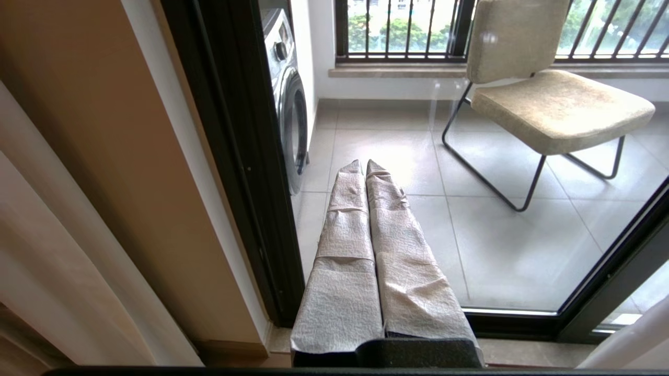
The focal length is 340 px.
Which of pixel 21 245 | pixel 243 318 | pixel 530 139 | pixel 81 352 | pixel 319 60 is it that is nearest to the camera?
pixel 21 245

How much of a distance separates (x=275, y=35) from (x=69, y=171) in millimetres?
754

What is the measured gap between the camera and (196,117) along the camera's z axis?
24.53 inches

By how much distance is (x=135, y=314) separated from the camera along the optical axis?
0.792 metres

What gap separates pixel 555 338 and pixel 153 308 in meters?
1.261

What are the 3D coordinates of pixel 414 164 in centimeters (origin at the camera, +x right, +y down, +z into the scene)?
(41.9, -20.0, 188.1)

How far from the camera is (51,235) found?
584mm

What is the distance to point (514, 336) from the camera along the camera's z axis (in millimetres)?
1198

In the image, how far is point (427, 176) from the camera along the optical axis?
181.8cm

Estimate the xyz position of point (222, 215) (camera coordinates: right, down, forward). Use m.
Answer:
(-0.261, 0.032, 0.776)

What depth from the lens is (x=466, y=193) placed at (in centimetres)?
173.1

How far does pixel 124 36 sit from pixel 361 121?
5.860 feet

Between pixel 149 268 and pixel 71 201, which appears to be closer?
pixel 71 201

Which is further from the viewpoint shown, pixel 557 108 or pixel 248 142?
pixel 557 108

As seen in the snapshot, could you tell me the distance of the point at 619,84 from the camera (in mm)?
2075

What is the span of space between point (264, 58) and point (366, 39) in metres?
1.738

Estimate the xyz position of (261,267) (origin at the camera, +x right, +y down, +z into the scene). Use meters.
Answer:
(-0.217, 0.188, 0.977)

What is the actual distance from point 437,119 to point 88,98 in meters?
1.958

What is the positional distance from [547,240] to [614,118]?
0.595 meters

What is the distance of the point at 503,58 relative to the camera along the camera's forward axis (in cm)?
167.1

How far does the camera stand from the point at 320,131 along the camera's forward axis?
83.41 inches

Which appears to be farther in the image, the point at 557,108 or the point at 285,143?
the point at 557,108

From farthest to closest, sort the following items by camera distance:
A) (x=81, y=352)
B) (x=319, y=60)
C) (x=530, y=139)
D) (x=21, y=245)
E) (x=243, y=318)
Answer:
(x=319, y=60), (x=530, y=139), (x=243, y=318), (x=81, y=352), (x=21, y=245)
